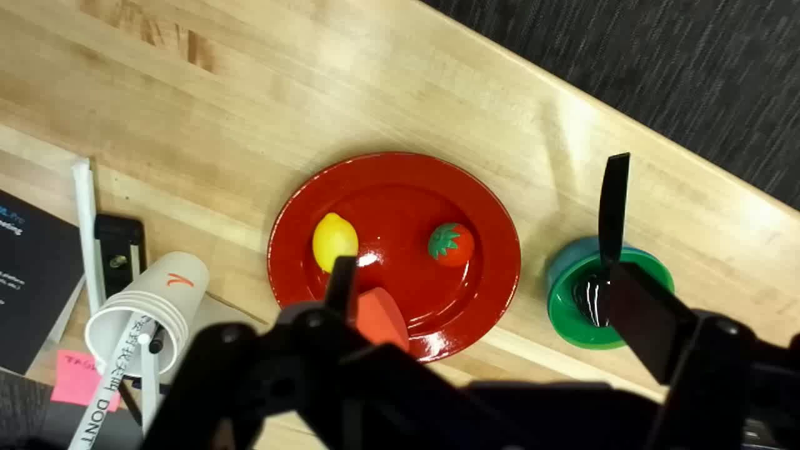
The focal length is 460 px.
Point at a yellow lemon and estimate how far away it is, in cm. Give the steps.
Pixel: (334, 241)
Opposite edges: (313, 252), (353, 227)
Apparent size = √((353 − 313)² + (252 − 227)²) = 47 px
Actual size ≈ 4.6 cm
Distance = focal length × actual size ÷ apparent size = 460 × 4.6 ÷ 47 = 45.0 cm
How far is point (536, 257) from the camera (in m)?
0.486
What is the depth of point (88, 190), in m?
0.430
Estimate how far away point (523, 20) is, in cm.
115.2
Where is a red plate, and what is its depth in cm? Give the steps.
Pixel: (398, 192)
Opposite edges: (285, 204), (513, 292)
Apparent size = √((513 − 285)² + (292 − 204)²) = 244 px
Actual size ≈ 25.1 cm
Distance = focal length × actual size ÷ apparent size = 460 × 25.1 ÷ 244 = 47.3 cm
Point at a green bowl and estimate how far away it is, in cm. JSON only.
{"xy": [587, 336], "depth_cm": 49.6}
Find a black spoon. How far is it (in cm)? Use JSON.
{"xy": [590, 289], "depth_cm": 46.5}
